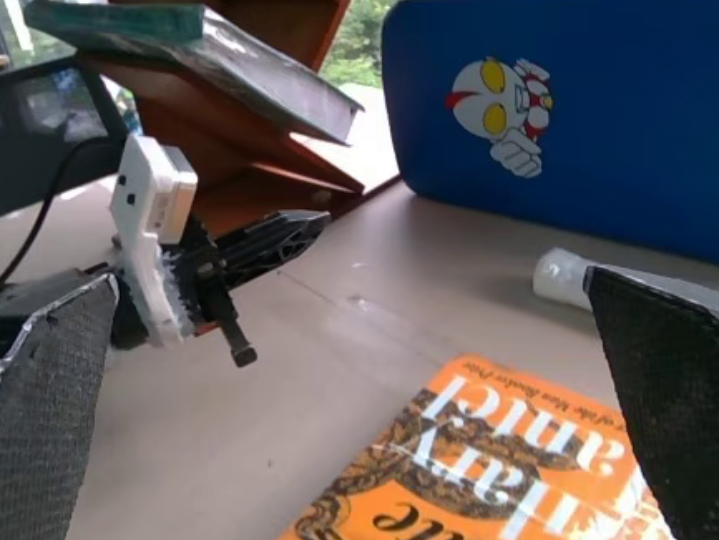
1. Quick one: depth of pixel (107, 299)?
[a] 15 cm [b] 9 cm
b
2. Estimate the camera's range to pixel (704, 309).
[a] 17 cm [b] 8 cm
b
3. distance pixel (522, 103) and pixel (107, 299)
[a] 19 cm [b] 40 cm
b
4. Please tell me the depth of pixel (346, 344) as seen from the camera.
[a] 40 cm [b] 28 cm
a
5. How far into the scene is pixel (136, 245), counting from the camera?
[a] 31 cm [b] 7 cm [c] 14 cm [d] 66 cm
a
